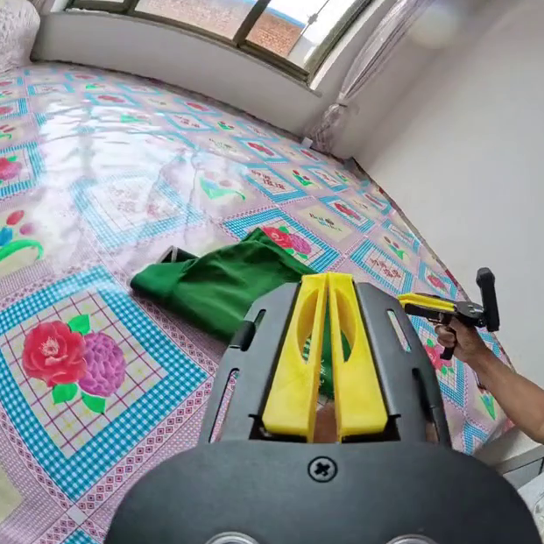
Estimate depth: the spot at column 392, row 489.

0.04 meters.

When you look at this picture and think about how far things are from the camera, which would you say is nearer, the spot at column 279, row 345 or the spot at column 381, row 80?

The spot at column 279, row 345.

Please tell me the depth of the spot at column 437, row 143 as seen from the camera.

1.35 meters.

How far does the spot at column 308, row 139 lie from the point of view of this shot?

1.90 meters.

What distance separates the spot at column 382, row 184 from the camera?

1.79 meters.

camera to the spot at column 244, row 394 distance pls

0.07 meters.

